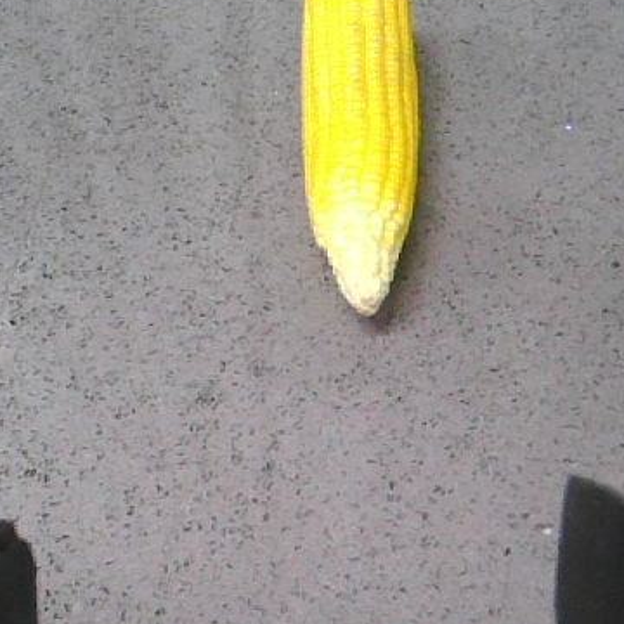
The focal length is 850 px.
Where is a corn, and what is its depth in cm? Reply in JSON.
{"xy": [357, 40], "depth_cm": 34.8}
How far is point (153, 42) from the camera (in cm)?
42.7
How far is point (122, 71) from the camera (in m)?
0.414
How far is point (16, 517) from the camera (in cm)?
27.9
